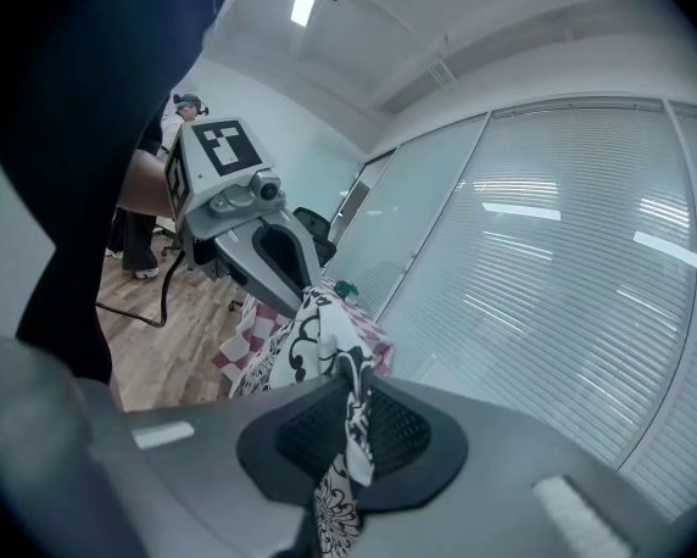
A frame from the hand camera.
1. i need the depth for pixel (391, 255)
111.3 centimetres
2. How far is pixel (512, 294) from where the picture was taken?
49.5 centimetres
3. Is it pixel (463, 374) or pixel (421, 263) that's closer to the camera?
pixel (463, 374)
